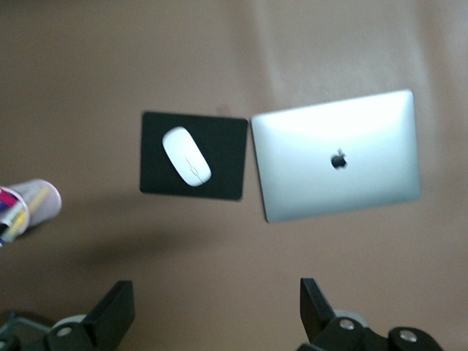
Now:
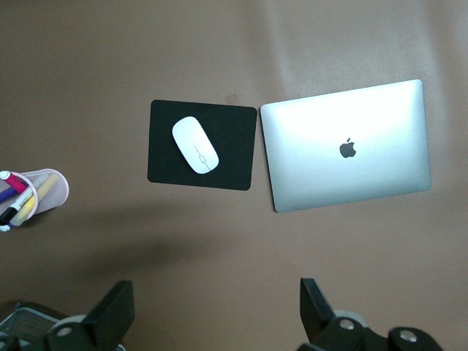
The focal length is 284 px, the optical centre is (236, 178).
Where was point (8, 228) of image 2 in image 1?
[0, 245]
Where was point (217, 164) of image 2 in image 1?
[209, 176]
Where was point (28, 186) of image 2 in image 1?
[18, 200]
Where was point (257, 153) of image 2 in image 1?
[249, 165]
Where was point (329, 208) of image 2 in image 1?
[320, 217]
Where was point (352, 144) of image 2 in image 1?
[343, 156]
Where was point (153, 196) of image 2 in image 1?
[145, 207]
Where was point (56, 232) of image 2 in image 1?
[49, 243]
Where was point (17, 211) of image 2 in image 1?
[8, 227]
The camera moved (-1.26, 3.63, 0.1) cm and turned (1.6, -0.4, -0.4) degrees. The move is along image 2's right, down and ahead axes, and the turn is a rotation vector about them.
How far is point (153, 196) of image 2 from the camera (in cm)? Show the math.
Match in image 1: (145, 207)
Lens distortion: small
Without the rotation = (145, 207) rotated by (-1.6, 0.4, 0.4) degrees = (147, 214)
Disparity in y = 214 - 196 = 18 px
Pixels from centre = 214 - 178 = 36 px
Depth = (focal length × move down - pixels from centre × move ahead) / disparity = (284 × 3.63 - 36 × 0.1) / 18 = (1030.92 - 3.6) / 18 = 1027.32 / 18 = 57.1 cm
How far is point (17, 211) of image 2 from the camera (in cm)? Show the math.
Match in image 1: (8, 227)
Lens distortion: small
Without the rotation = (8, 227) rotated by (-1.6, 0.4, 0.4) degrees = (10, 233)
Disparity in y = 233 - 211 = 22 px
Pixels from centre = 233 - 178 = 55 px
Depth = (focal length × move down - pixels from centre × move ahead) / disparity = (284 × 3.63 - 55 × 0.1) / 22 = (1030.92 - 5.5) / 22 = 1025.42 / 22 = 46.6 cm
